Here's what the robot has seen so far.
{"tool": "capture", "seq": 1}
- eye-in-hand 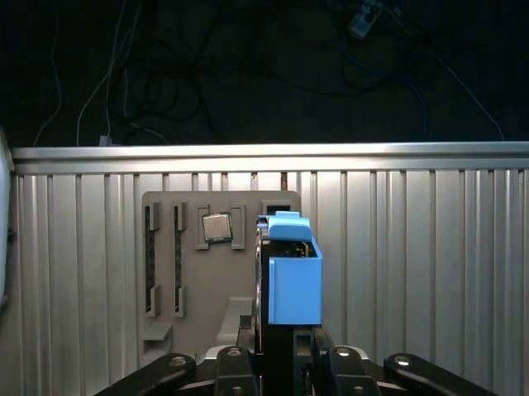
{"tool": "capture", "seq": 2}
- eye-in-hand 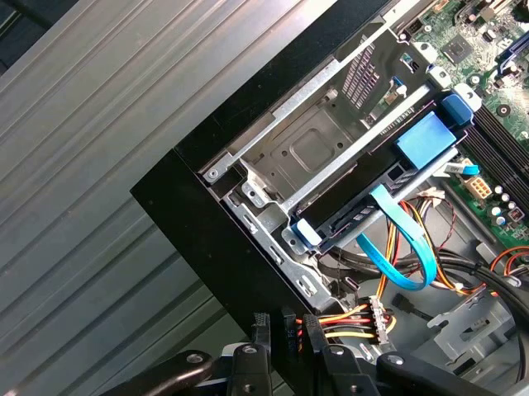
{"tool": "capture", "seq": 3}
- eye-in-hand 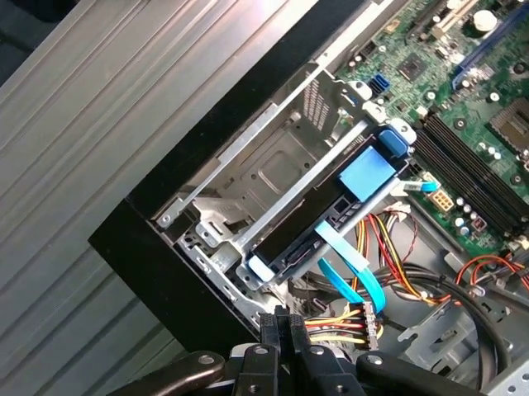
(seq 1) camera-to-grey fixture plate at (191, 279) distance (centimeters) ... 42.9
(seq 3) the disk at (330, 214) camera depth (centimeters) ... 19.2
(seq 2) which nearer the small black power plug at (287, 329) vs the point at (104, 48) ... small black power plug at (287, 329)
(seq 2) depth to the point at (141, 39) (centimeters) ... 36.1
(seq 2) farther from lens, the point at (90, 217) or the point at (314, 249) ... point at (90, 217)
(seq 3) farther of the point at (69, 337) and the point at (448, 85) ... point at (69, 337)
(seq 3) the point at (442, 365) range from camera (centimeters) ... 31.8
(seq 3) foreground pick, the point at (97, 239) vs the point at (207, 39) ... point at (97, 239)
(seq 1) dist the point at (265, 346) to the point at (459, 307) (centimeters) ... 41.9
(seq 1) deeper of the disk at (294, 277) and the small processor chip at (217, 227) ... small processor chip
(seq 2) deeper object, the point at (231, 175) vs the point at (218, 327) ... point at (218, 327)
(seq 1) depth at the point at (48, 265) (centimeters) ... 43.5
